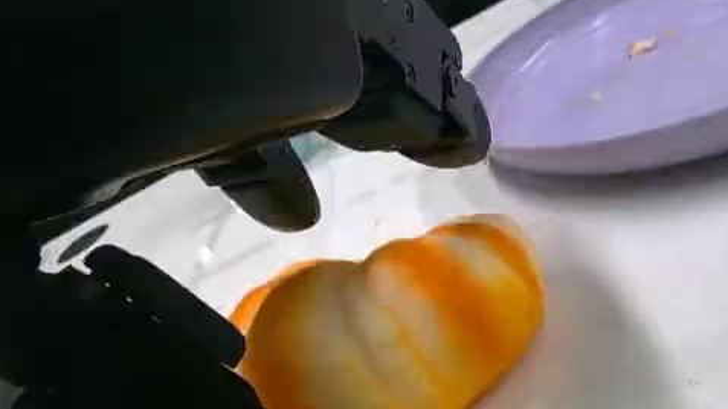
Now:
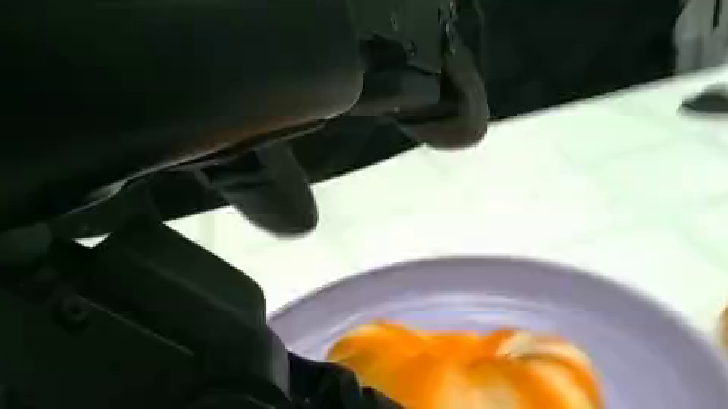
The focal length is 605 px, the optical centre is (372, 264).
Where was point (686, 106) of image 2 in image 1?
out of view
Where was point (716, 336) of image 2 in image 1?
out of view
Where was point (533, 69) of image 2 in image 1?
out of view
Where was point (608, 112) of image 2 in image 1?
out of view
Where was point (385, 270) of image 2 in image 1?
out of view
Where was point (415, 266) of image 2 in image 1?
out of view
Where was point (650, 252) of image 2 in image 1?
out of view
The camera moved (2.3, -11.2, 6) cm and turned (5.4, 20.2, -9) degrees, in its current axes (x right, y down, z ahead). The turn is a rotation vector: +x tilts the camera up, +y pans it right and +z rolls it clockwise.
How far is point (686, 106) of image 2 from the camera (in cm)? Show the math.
Match in image 1: out of view, so can't triangulate
Estimated depth ≈ 48.2 cm
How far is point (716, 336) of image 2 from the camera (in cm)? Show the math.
Match in image 1: out of view, so can't triangulate
Estimated depth ≈ 25.4 cm
